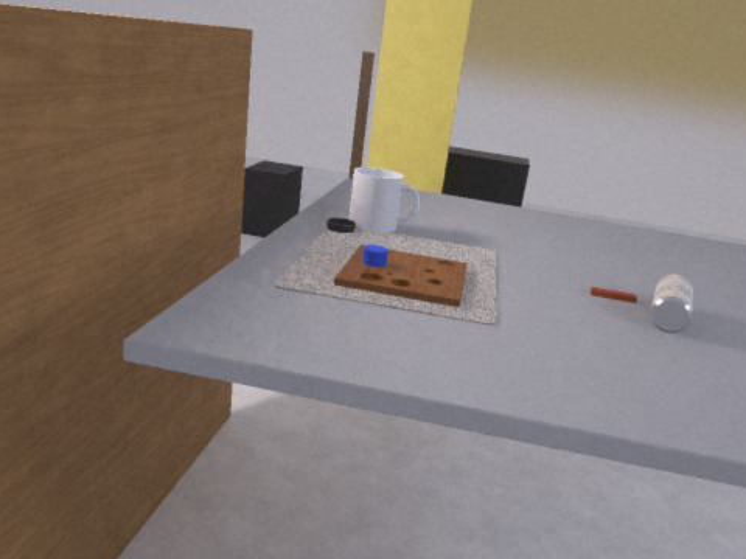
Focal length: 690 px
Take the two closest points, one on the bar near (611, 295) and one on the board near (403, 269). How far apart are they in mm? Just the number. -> 198
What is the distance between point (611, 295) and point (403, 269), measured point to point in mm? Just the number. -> 329
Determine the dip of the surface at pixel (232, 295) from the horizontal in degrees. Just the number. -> 0
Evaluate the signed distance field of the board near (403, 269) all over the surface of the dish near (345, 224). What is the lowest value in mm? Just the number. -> 96
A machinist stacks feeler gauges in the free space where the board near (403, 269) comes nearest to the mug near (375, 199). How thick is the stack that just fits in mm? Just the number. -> 123
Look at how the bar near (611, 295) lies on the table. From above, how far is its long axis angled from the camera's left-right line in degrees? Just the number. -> 11
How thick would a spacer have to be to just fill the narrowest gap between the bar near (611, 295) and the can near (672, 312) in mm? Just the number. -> 25
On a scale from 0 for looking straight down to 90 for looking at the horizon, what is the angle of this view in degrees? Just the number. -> 71
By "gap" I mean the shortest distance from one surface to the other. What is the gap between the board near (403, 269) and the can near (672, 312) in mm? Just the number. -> 264
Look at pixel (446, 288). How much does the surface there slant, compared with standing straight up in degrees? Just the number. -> 88
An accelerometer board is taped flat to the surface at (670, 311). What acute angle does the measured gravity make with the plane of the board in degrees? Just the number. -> 0
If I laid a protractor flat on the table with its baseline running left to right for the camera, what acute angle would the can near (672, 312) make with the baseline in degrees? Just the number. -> 65
